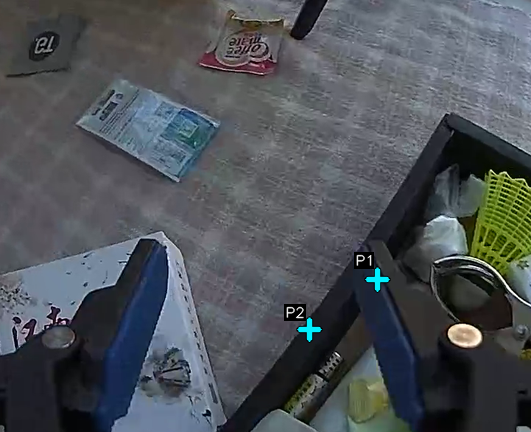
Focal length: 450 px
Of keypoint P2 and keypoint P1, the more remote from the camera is keypoint P2.
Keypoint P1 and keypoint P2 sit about thirteen centimetres from each other.
